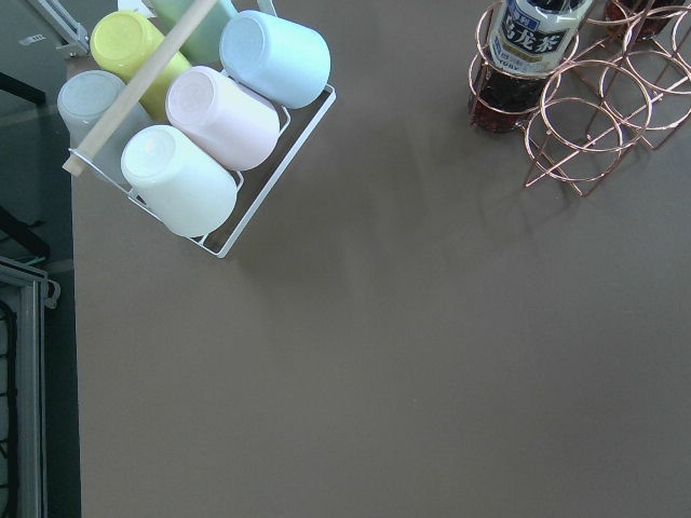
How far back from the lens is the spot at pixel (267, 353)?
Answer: about 51.1cm
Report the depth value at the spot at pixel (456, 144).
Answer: about 54.3cm
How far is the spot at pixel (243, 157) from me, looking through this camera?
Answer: about 45.7cm
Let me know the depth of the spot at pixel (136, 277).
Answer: about 54.8cm
